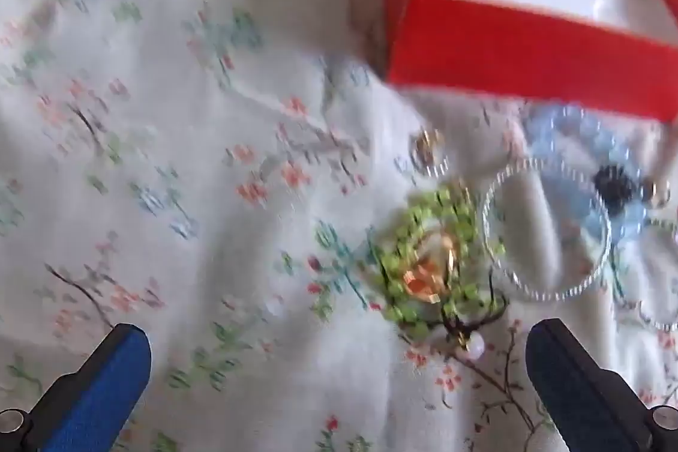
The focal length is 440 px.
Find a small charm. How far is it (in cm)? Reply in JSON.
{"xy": [428, 155], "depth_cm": 19.0}
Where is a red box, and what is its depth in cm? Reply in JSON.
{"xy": [495, 0], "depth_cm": 15.5}
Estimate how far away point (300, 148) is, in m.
0.183
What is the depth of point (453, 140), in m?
0.193
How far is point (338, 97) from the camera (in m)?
0.193
